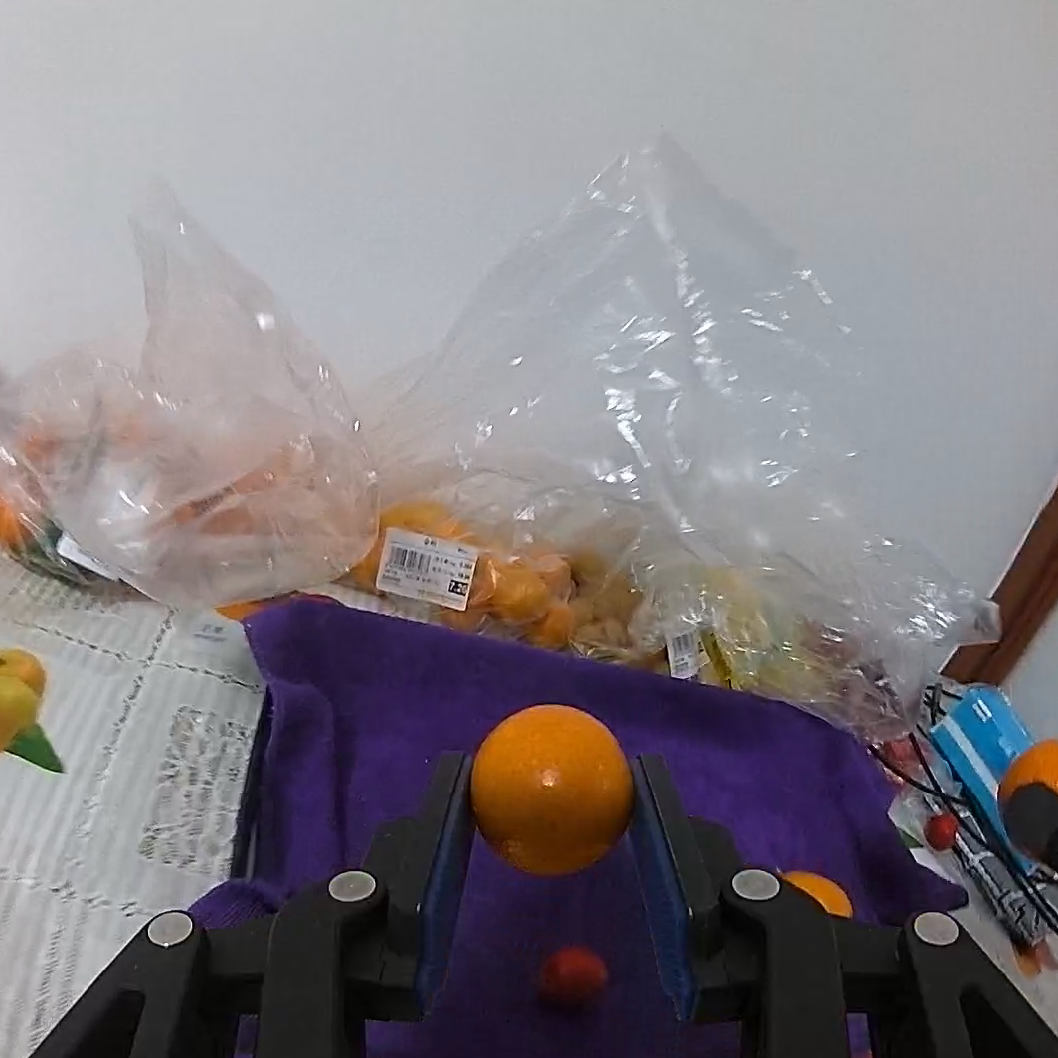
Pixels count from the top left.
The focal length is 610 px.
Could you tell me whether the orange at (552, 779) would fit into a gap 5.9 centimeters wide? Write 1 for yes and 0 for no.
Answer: 1
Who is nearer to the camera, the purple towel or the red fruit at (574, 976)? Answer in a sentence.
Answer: It's the red fruit.
